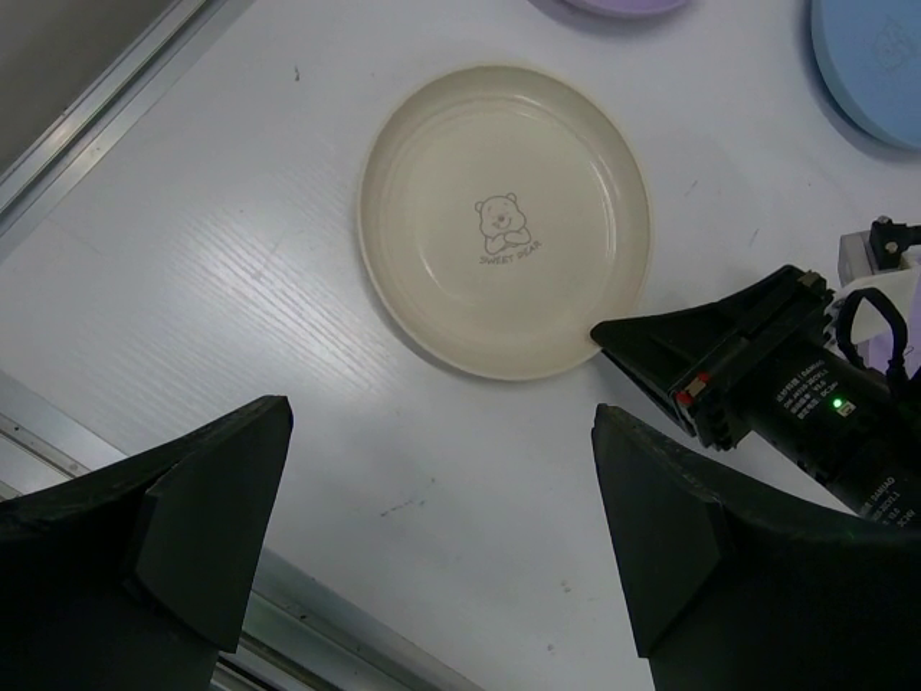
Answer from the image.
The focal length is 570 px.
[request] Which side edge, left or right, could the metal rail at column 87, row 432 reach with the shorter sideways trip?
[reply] left
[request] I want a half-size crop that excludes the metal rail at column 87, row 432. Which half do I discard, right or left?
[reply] left
